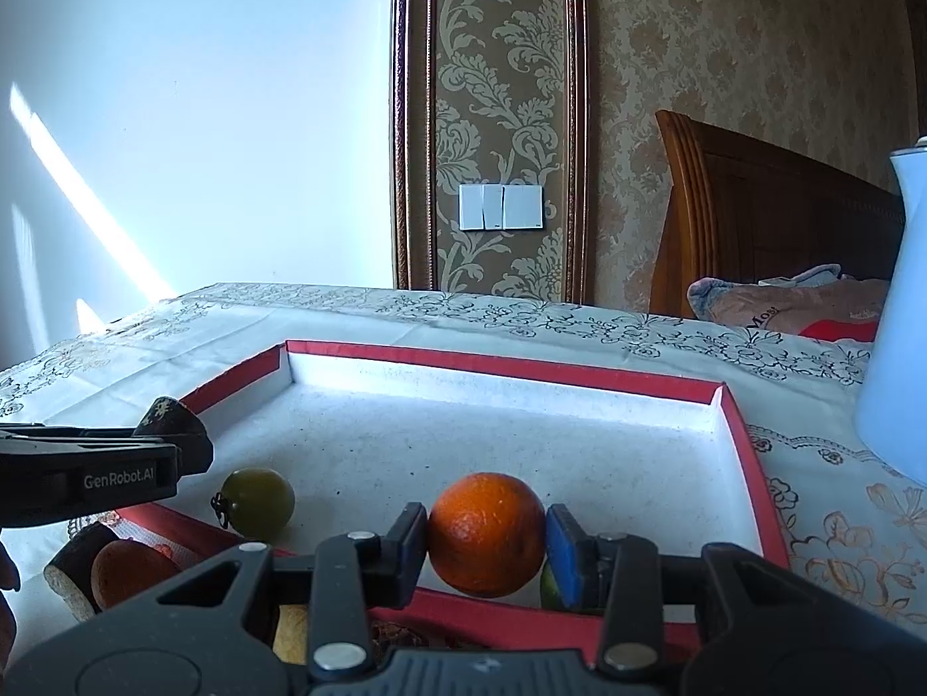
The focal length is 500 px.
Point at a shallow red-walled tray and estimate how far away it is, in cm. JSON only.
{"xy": [368, 429], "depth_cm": 30.2}
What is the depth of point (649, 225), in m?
1.112
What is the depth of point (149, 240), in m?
0.755
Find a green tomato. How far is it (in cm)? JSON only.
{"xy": [254, 501], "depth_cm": 19.5}
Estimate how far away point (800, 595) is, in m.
0.064
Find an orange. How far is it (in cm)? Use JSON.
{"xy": [487, 523], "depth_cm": 13.0}
